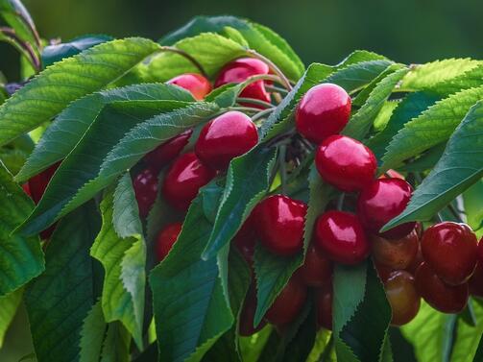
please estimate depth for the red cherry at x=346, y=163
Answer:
Roughly 556 mm.
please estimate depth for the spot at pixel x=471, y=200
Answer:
Roughly 659 mm.
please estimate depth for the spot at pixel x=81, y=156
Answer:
Roughly 584 mm.
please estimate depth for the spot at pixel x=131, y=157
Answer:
Roughly 579 mm.
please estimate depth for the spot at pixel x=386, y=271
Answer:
Roughly 592 mm.
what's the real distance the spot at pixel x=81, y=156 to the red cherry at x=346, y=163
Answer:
Looks like 106 mm.
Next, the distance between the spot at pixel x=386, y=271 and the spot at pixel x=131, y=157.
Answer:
111 mm
